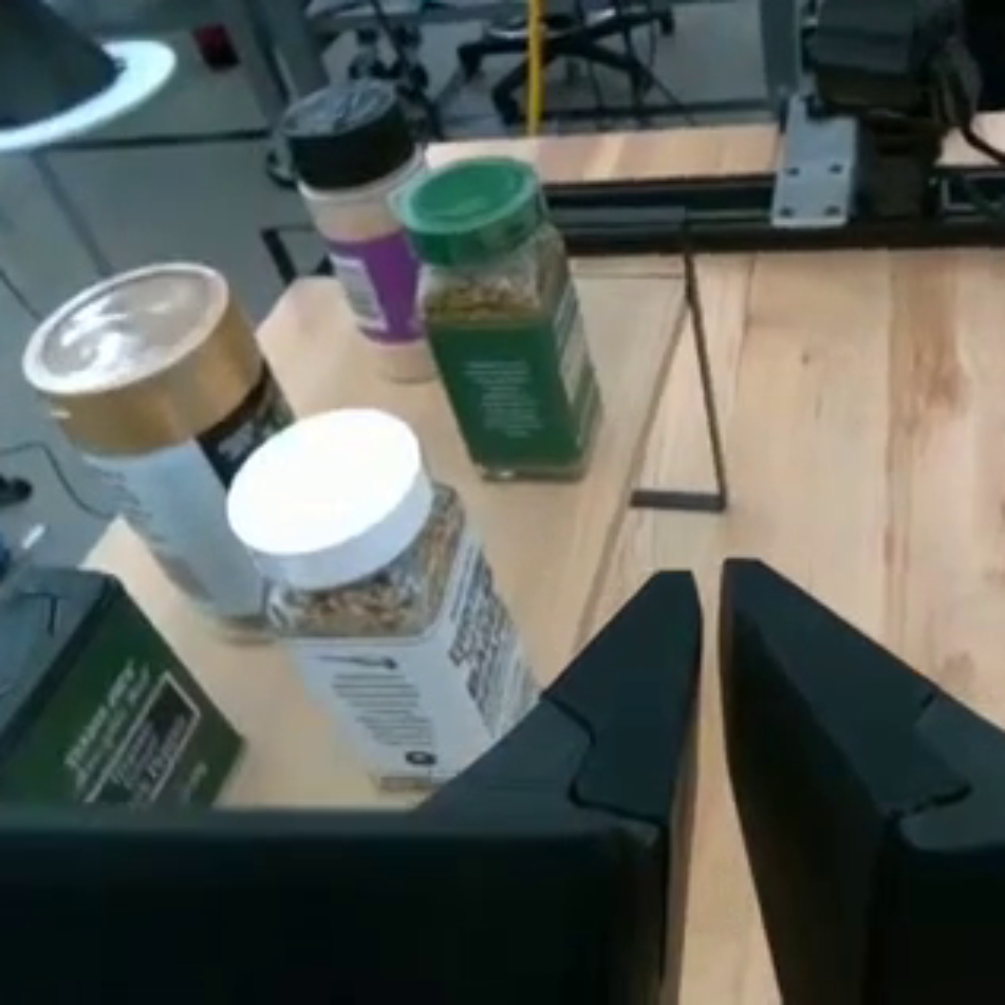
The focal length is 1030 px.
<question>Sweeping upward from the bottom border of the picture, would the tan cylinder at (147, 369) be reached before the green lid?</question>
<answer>yes</answer>
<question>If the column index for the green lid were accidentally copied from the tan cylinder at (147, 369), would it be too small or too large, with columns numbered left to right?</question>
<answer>too small</answer>
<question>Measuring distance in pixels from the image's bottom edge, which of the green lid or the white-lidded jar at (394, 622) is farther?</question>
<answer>the green lid</answer>
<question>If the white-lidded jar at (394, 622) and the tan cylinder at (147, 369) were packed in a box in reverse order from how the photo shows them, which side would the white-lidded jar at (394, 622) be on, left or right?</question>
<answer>left</answer>
